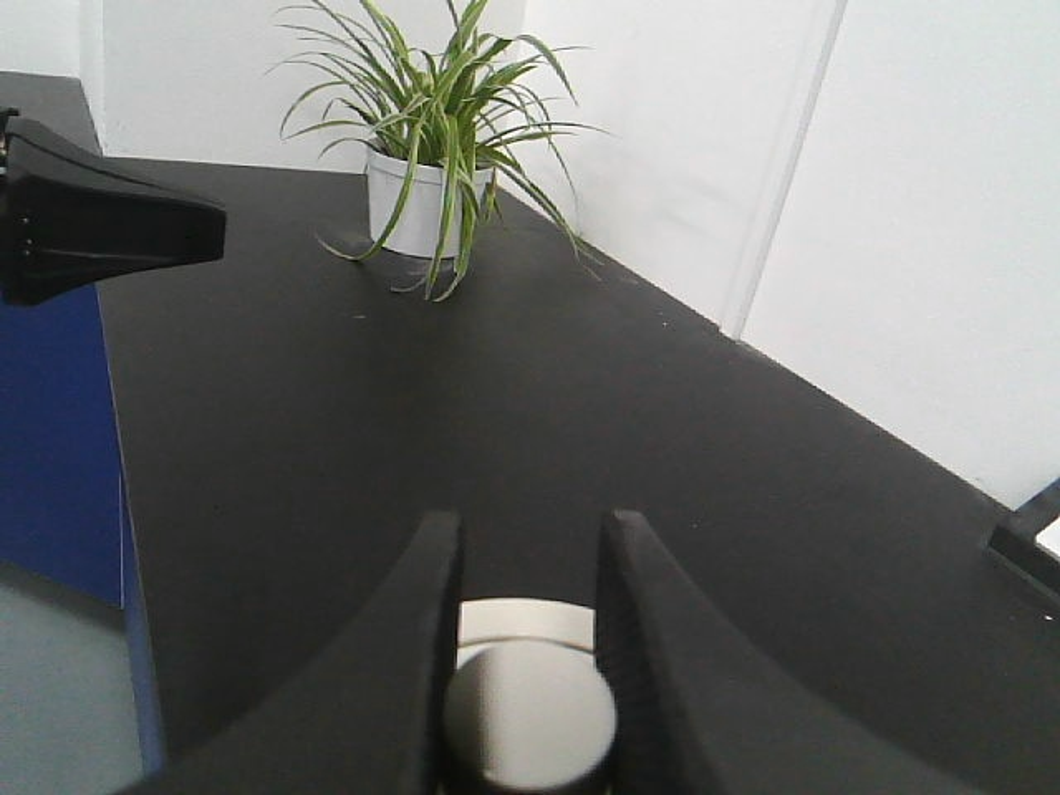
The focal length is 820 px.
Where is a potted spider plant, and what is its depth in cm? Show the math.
Position in the image: (439, 116)
Opposite edges: (433, 53), (433, 297)
Size in the image = 297 - 53 = 244 px
Physical size ≈ 30.1 cm
Distance = focal length * physical size / size in the image = 820 * 30.1 / 244 = 101.2 cm
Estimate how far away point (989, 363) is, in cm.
78.2
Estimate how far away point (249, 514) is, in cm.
55.7
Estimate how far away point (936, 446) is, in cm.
83.6
